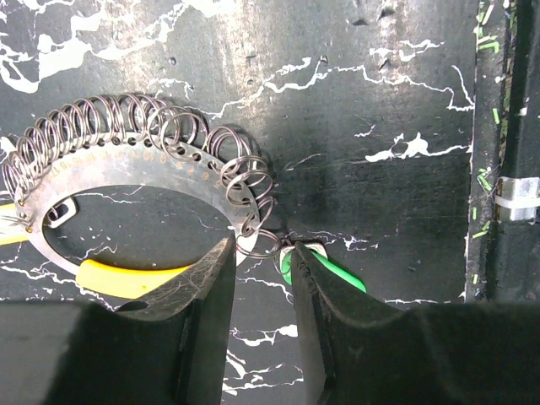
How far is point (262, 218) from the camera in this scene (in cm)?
16.6

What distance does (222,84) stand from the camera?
147mm

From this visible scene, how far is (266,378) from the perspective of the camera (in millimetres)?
203

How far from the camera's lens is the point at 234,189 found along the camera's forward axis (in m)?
0.163

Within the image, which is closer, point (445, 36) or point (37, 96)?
point (445, 36)

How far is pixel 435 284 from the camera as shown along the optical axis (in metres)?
0.165

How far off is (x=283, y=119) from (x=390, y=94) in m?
0.046

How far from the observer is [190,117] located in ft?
0.504

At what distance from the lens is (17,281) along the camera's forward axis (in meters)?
0.207

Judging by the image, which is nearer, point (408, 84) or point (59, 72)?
point (408, 84)

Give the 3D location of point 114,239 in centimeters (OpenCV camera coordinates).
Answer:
(-8.4, 1.9, 18.4)

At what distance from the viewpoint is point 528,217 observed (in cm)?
15.0

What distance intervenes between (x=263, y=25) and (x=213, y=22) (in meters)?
0.022

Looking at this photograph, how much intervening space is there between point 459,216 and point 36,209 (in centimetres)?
21.3

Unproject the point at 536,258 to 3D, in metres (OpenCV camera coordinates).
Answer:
(0.131, 0.026, 0.157)
